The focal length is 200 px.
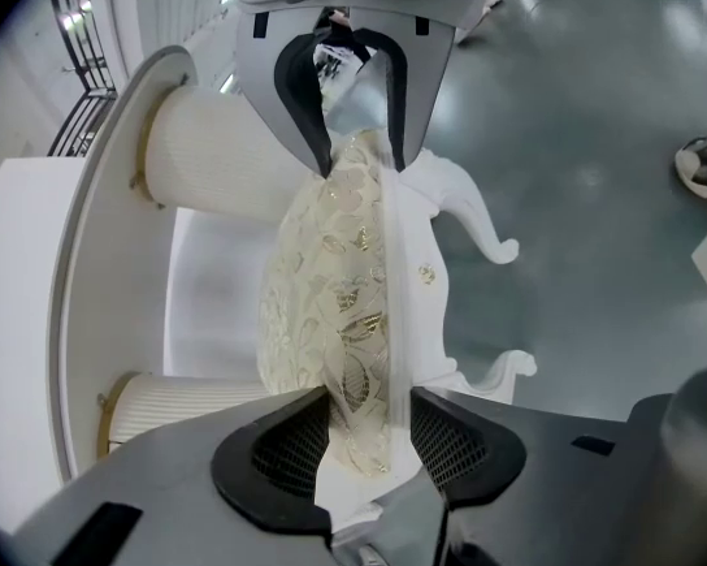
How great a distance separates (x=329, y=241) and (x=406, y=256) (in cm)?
4.2

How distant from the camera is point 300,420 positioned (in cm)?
6.6

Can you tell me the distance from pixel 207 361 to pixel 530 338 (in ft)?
2.806

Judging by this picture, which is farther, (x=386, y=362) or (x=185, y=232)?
(x=185, y=232)

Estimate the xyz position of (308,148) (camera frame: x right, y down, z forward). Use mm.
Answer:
(-27, -79, 103)

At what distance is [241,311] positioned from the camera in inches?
26.60

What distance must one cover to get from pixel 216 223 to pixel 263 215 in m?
0.393

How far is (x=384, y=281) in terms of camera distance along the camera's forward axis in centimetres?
9.4

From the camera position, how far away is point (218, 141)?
0.268m

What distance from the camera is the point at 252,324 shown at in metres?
0.691

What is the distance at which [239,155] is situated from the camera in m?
0.295

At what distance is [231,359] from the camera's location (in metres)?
0.628

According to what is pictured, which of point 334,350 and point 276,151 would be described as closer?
point 334,350

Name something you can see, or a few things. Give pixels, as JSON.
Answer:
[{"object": "white worktop", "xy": [22, 298]}]

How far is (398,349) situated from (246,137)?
0.409m

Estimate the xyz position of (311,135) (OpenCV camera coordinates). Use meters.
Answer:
(-0.025, -0.084, 0.098)

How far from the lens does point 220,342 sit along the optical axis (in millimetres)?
616

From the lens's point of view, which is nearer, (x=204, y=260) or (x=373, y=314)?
(x=373, y=314)
